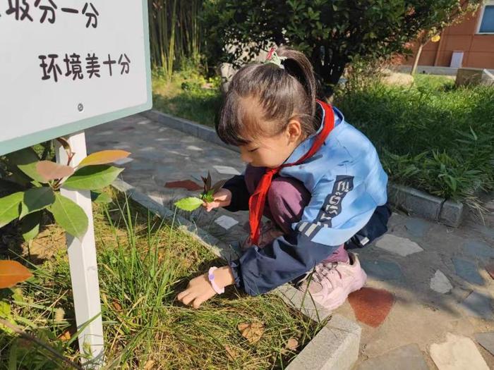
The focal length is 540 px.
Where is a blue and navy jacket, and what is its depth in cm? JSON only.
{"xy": [325, 212], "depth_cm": 112.8}
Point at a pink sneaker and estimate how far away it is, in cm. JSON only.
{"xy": [334, 282], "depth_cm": 127.5}
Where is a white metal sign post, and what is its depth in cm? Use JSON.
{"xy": [83, 262], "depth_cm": 92.4}
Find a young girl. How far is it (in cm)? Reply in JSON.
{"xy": [294, 187], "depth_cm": 122.9}
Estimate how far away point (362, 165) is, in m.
1.189
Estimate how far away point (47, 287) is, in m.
1.173
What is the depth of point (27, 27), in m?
0.756
